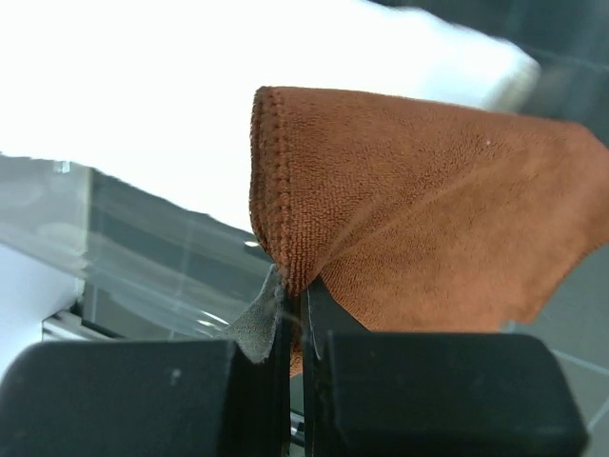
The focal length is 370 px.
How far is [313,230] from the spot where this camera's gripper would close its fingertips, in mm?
37

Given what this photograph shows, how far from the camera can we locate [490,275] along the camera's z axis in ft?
0.628

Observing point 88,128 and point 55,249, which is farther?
point 55,249

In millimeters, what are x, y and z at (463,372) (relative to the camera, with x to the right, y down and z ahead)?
(14, 12, 33)

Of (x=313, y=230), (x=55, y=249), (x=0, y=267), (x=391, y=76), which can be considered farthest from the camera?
(x=55, y=249)

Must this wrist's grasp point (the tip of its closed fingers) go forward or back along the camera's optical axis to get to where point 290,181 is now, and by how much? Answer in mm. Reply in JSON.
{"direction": "back", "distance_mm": 32}

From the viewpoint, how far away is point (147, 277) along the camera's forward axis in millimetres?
410

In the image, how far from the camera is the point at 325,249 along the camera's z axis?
0.123 meters

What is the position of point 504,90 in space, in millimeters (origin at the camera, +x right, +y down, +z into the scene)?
(120, -84, 222)

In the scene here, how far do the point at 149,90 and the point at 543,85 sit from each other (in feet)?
0.959

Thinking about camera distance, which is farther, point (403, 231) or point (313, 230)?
point (403, 231)

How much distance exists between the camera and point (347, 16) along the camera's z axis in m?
0.259

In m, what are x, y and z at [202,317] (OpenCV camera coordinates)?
(-0.113, 0.095, 0.407)

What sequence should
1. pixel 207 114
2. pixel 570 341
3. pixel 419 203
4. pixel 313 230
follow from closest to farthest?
pixel 313 230, pixel 419 203, pixel 207 114, pixel 570 341

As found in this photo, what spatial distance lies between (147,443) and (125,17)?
12.74 inches

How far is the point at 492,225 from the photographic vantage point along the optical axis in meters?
0.176

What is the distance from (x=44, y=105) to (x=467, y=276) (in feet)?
1.130

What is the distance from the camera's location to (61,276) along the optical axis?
0.475 metres

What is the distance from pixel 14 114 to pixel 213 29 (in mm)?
182

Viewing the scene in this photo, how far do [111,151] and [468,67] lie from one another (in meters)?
0.287

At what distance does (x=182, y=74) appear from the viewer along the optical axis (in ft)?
0.927

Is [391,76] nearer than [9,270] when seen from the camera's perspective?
Yes

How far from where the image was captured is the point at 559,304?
0.310 metres

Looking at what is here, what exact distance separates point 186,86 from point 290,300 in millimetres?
235

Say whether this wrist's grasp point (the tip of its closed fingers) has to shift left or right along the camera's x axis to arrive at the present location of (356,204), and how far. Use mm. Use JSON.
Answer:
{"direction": "right", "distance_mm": 21}

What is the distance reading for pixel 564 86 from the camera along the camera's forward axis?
0.261 m

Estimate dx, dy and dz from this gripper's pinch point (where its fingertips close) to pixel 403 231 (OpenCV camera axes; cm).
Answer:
(4.4, -1.8, 0.3)
